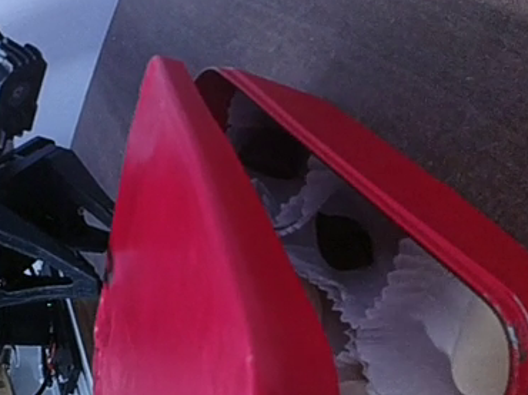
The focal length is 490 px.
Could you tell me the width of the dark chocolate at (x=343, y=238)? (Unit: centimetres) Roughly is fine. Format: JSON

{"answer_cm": 2}

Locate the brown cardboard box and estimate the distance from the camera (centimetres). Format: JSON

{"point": null, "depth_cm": null}

